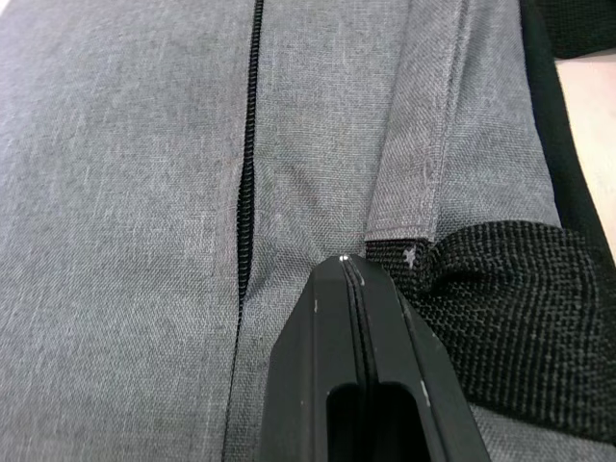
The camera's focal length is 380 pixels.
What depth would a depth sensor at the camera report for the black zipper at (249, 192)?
11cm.

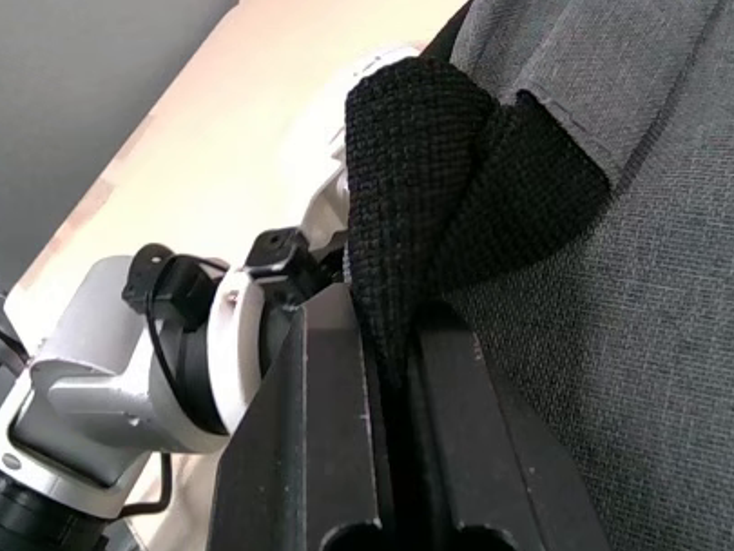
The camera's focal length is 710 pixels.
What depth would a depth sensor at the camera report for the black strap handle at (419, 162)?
9cm.

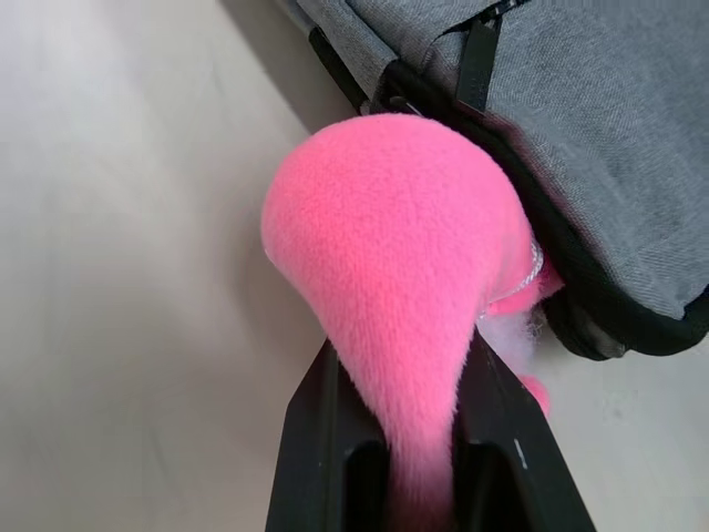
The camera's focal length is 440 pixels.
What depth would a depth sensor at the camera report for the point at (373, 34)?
12cm.

